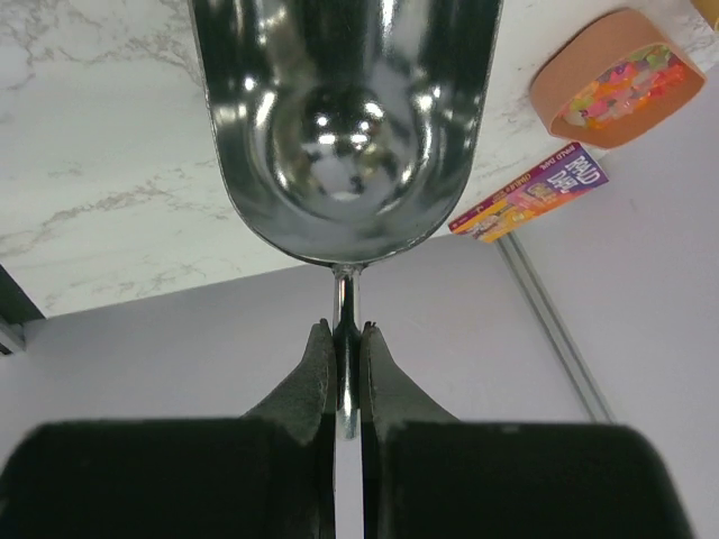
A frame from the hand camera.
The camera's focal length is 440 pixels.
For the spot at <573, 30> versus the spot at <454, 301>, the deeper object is the spot at <454, 301>.
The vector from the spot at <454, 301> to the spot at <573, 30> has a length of 16.8 inches.
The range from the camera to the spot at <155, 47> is 9.0 inches.
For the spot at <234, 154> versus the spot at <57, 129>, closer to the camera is the spot at <234, 154>.
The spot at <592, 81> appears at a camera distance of 13.1 inches.
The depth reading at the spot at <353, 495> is 4.0 inches.
